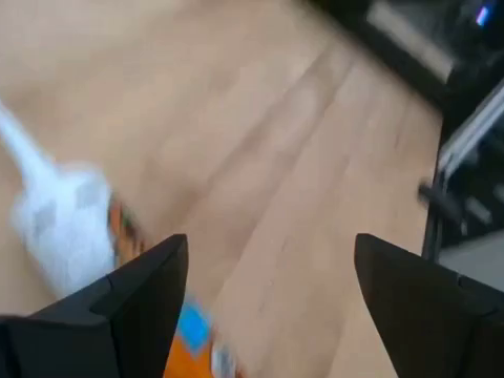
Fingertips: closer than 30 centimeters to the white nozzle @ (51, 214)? yes
